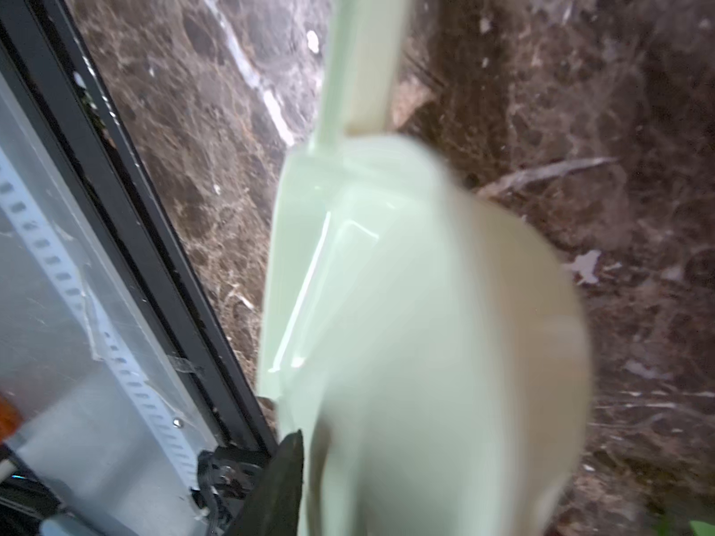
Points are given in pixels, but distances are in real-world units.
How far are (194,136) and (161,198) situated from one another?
0.129 ft

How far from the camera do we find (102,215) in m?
0.17

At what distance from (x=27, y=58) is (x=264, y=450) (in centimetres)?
24.3

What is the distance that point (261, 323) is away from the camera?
0.16 meters

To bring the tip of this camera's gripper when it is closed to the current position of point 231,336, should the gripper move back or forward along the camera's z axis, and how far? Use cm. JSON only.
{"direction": "forward", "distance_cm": 8.3}

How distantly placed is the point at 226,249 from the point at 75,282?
0.427 feet

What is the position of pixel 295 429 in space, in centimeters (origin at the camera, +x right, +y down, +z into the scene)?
(-2.9, 7.1, 13.9)

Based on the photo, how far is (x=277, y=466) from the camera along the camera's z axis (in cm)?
7.5

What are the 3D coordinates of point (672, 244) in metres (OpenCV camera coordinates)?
(0.098, -0.007, 0.095)

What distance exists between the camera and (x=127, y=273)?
0.18 m

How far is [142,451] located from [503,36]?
1.268ft

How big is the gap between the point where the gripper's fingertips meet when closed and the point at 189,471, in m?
0.26

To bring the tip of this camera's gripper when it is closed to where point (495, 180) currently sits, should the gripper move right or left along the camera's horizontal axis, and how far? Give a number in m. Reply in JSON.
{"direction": "right", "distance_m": 0.048}

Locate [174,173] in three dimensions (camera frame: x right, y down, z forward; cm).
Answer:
(-8.5, -4.1, 14.0)

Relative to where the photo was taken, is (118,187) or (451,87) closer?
(451,87)

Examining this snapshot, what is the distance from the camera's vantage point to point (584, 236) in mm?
101

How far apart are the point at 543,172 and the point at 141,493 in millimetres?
472

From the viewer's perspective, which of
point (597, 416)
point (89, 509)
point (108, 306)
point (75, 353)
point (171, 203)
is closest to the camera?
point (597, 416)

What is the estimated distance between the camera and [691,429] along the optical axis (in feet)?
0.38

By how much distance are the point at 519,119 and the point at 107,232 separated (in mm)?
208

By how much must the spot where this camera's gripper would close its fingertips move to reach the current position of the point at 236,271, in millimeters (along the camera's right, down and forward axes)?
(-60, -51, 61)

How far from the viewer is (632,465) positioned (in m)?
0.13

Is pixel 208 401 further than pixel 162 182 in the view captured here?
Yes

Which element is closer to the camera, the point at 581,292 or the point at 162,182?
the point at 581,292

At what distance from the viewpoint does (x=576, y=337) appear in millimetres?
113

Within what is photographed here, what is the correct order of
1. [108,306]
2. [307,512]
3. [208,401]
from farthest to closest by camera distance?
1. [208,401]
2. [108,306]
3. [307,512]

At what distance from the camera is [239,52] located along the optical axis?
0.361 ft
